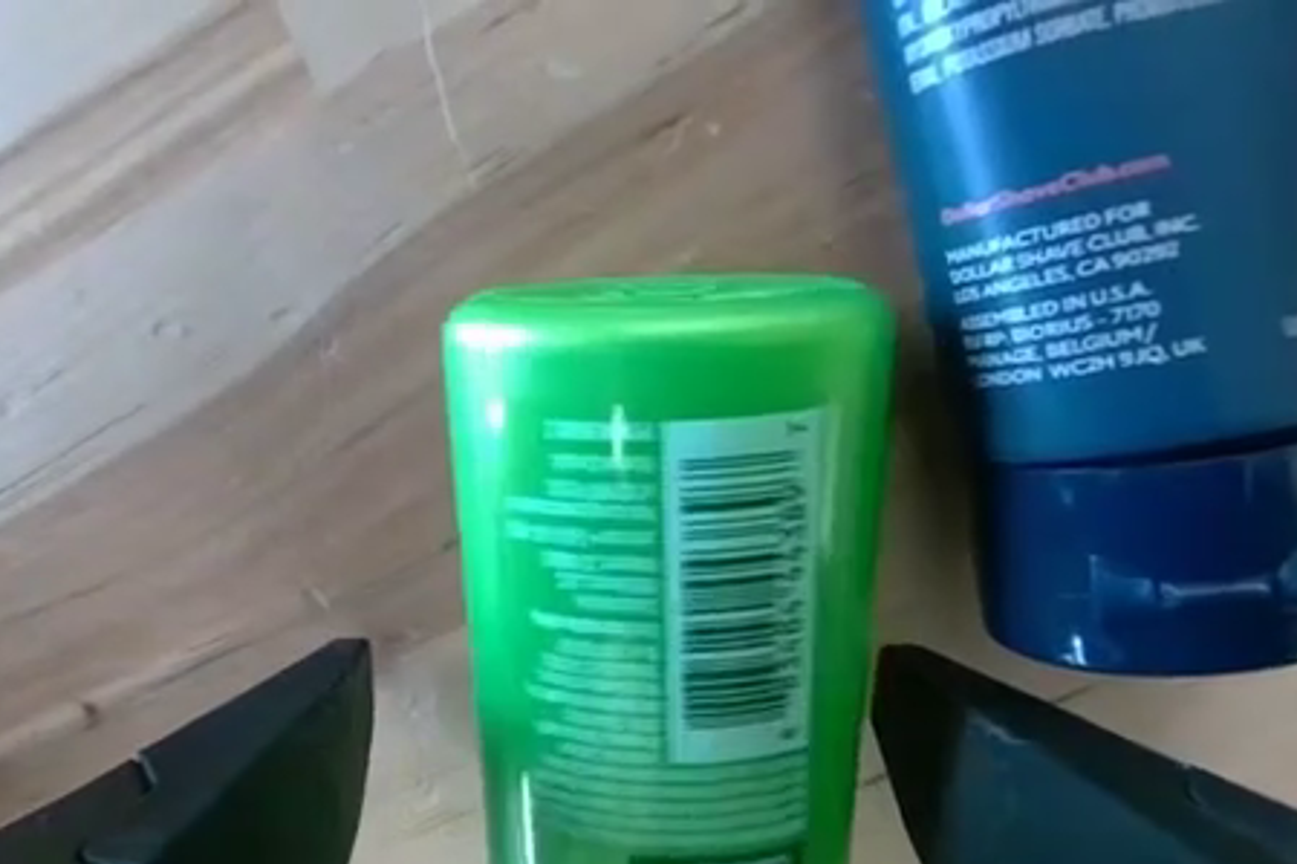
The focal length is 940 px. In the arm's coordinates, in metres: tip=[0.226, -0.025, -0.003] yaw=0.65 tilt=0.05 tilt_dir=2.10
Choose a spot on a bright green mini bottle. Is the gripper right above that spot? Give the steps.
Bright green mini bottle: at (662, 608)
Where the gripper would land: (624, 691)
Offset right in the image ≈ 0.000 m
Offset up in the image ≈ 0.023 m
Image right, in the arm's axes = (cos(yaw), sin(yaw)) = (cos(0.65), sin(0.65)) = (0.796, 0.605)
Image up, in the arm's axes = (-sin(yaw), cos(yaw)) = (-0.605, 0.796)
Move = offset right × image right + offset up × image up = 0.000 × (0.796, 0.605) + 0.023 × (-0.605, 0.796) = (-0.014, 0.018) m
Target = tip + move = (0.226, -0.025) + (-0.014, 0.018) = (0.212, -0.007) m
Length of the move = √((-0.014)² + 0.018²) = 0.023 m
Lined up (within 0.02 m)? 0.023 ≥ 0.02, so no
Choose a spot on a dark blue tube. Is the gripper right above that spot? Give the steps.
Dark blue tube: at (1139, 319)
Where the gripper would land: (624, 691)
Offset right in the image ≈ 0.034 m
Offset up in the image ≈ 0.045 m
Image right, in the arm's axes = (cos(yaw), sin(yaw)) = (cos(0.65), sin(0.65)) = (0.796, 0.605)
Image up, in the arm's axes = (-sin(yaw), cos(yaw)) = (-0.605, 0.796)
Move = offset right × image right + offset up × image up = 0.034 × (0.796, 0.605) + 0.045 × (-0.605, 0.796) = (0.000, 0.056) m
Target = tip + move = (0.226, -0.025) + (0.000, 0.056) = (0.226, 0.031) m
Length of the move = √(0.000² + 0.056²) = 0.056 m
Lined up (within 0.02 m)? 0.056 ≥ 0.02, so no
